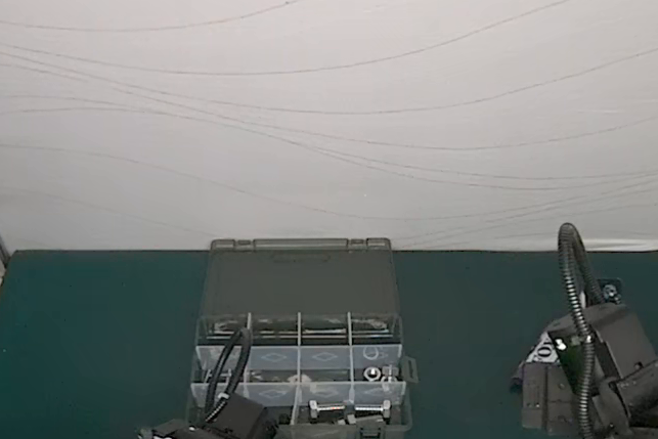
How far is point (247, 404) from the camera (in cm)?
77.7
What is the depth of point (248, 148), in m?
1.115
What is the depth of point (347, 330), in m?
1.080
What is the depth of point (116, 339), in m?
1.090
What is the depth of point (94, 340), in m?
1.092
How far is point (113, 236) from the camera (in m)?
1.250
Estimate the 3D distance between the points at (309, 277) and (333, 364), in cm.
18.2
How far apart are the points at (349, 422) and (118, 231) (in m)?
0.527
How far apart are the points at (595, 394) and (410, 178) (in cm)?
66.5
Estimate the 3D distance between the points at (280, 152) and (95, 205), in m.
0.317
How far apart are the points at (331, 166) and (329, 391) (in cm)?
34.8
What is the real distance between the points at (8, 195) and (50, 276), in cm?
14.2
